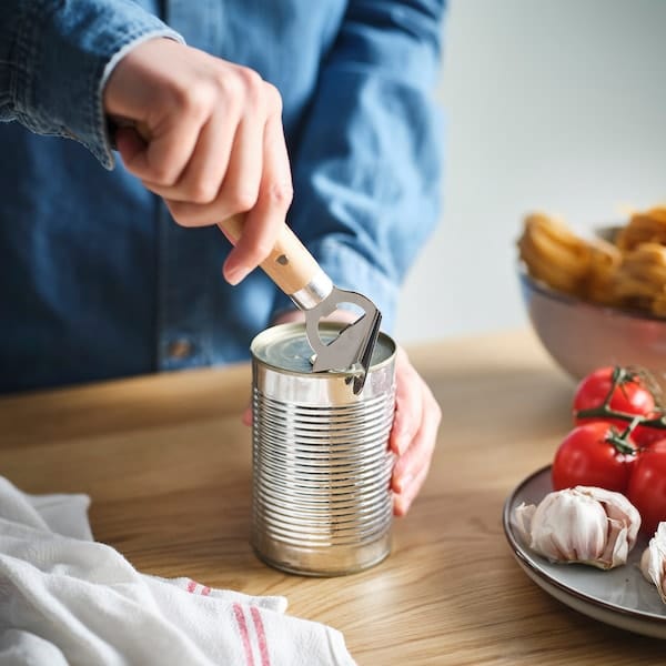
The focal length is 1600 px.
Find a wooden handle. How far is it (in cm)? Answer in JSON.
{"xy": [281, 255], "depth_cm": 77.4}
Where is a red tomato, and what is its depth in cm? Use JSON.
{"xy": [593, 458], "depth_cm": 84.7}
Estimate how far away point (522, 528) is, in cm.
82.3
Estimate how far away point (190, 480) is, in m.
0.938
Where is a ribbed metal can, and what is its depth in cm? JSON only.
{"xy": [320, 456], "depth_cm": 80.0}
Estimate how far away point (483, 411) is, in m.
1.038
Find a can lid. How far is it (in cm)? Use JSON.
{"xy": [300, 350], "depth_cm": 82.6}
